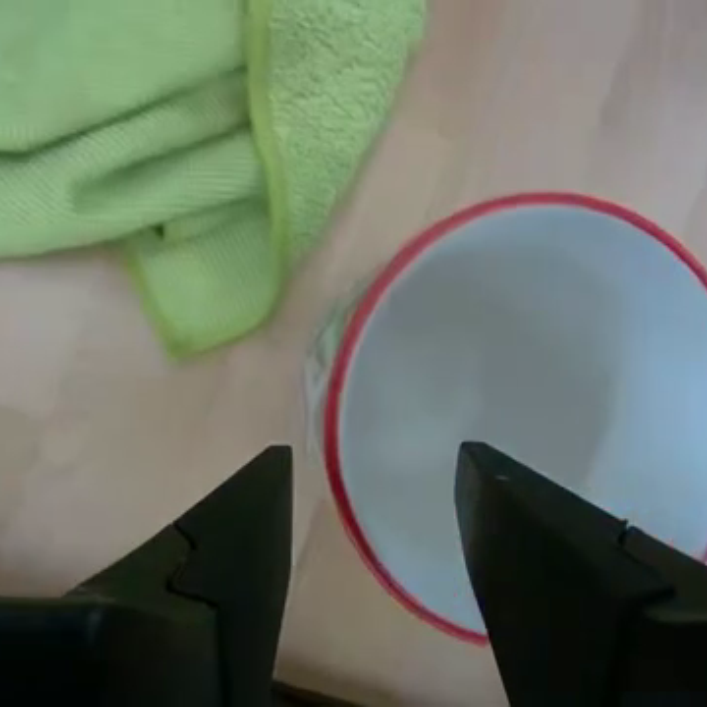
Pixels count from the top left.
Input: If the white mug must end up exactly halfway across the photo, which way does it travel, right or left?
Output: Left
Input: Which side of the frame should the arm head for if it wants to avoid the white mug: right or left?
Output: Left
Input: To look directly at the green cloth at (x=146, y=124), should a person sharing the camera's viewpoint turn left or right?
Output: Left
